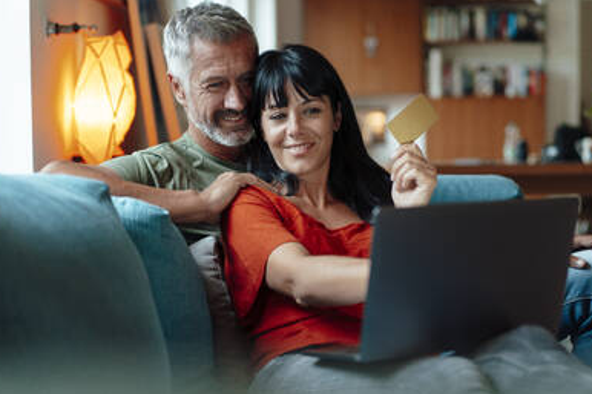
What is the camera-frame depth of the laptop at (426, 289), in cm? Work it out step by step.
Edge pixels: (308, 348), (553, 330)
Physical size across the view ≈ 34.9 cm
Size in pixels = √((553 - 308)² + (348 - 330)²) = 246 px
Focal length ≈ 850 px
Depth = focal length · physical size / size in pixels = 850 · 34.9 / 246 = 120.6 cm
